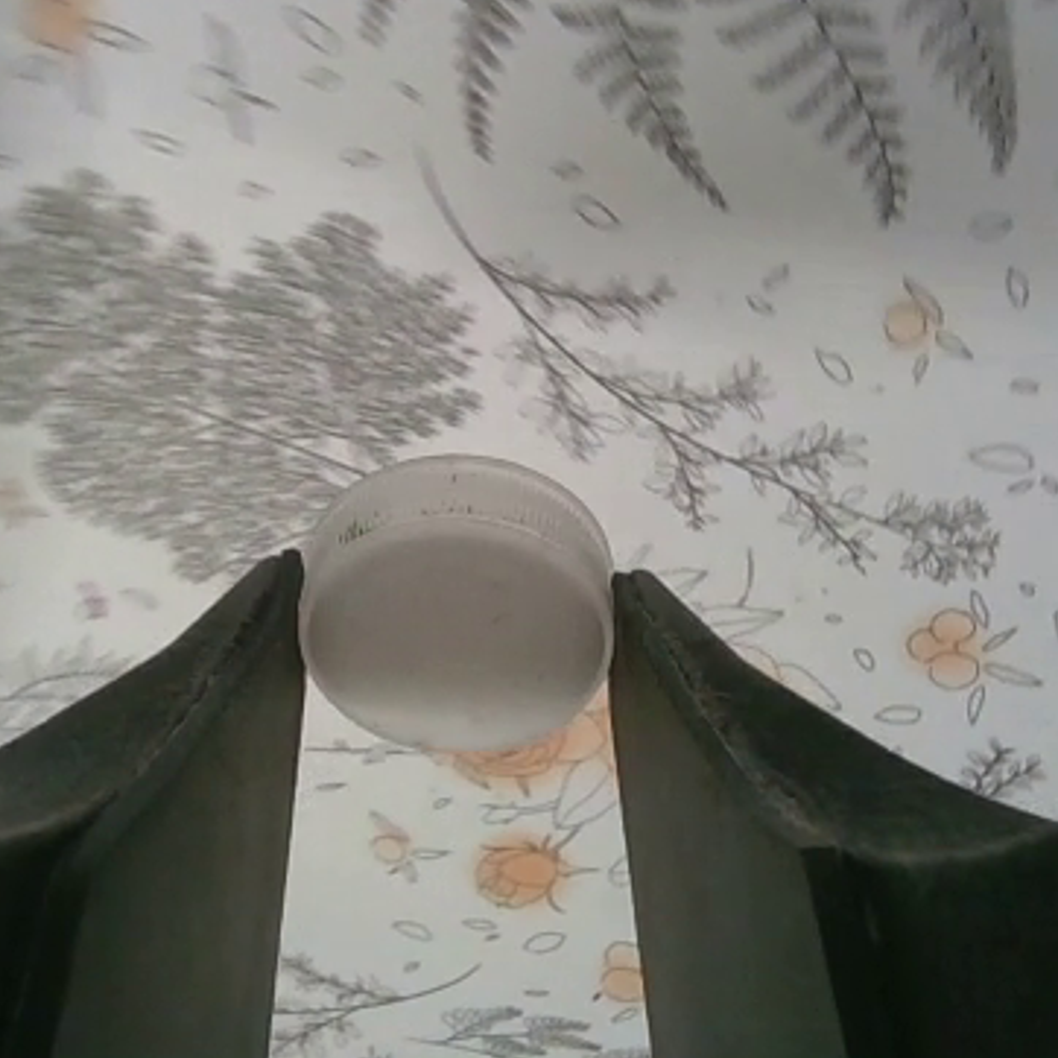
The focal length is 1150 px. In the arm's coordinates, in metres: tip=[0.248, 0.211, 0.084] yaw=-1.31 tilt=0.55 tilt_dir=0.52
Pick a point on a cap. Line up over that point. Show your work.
Cap: at (454, 580)
Going straight down, the gripper lands at: (459, 590)
Gap right in the picture ≈ 0.002 m
Gap up in the picture ≈ 0.008 m
Picture right, in the arm's axes = (cos(yaw), sin(yaw)) = (cos(-1.31), sin(-1.31)) = (0.258, -0.966)
Picture up, in the arm's axes = (-sin(yaw), cos(yaw)) = (0.966, 0.258)
Move = gap right × picture right + gap up × picture up = 0.002 × (0.258, -0.966) + 0.008 × (0.966, 0.258) = (0.008, 0.000) m
New position = tip + move = (0.248, 0.211) + (0.008, 0.000) = (0.256, 0.211) m
Length of the move = √(0.008² + 0.000²) = 0.008 m
Lined up before the move (within 0.02 m)? 0.008 < 0.02, so yes
